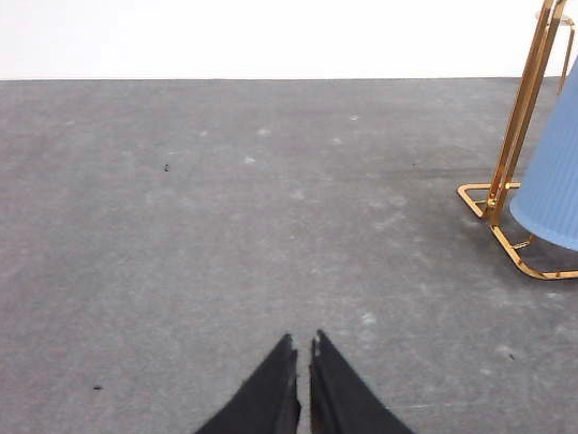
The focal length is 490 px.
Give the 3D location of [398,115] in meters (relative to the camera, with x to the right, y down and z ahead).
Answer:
(0.134, -0.125, 0.597)

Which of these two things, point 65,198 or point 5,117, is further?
point 5,117

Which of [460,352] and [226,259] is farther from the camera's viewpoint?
[226,259]

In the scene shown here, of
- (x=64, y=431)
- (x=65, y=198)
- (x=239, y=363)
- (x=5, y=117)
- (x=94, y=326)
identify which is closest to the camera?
(x=64, y=431)

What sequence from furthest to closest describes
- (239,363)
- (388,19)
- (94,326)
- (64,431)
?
(388,19), (94,326), (239,363), (64,431)

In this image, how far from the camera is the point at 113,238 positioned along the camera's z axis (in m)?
0.36

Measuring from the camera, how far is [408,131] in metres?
0.56

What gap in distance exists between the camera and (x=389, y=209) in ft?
1.33

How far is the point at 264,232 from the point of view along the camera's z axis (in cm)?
37.3

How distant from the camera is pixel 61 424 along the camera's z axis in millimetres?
230

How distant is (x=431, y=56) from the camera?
720 mm

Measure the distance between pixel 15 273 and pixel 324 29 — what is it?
52.4 cm

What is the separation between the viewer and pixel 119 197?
1.361 ft

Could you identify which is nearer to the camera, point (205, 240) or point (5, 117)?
point (205, 240)

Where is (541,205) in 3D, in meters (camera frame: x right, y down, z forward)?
(0.154, -0.007, 0.295)

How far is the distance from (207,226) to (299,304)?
114 mm

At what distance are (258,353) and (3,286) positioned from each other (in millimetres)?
174

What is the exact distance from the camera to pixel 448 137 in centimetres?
54.0

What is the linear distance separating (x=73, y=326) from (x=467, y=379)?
0.22m

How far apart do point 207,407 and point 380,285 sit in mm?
138

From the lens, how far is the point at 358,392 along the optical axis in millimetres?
92

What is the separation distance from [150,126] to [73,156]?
0.10 meters

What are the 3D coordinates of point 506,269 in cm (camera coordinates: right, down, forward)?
(15.2, 3.7, 33.6)
